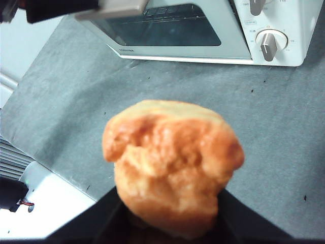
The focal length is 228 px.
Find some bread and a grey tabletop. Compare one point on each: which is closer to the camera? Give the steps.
Bread: pixel (172, 164), depth ≈ 7.3 cm
Grey tabletop: pixel (284, 138), depth ≈ 30.0 cm
Compare the depths: 7.3 < 30.0
Closer: bread
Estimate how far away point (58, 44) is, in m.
0.79
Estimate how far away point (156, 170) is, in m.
0.07
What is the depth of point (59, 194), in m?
0.46
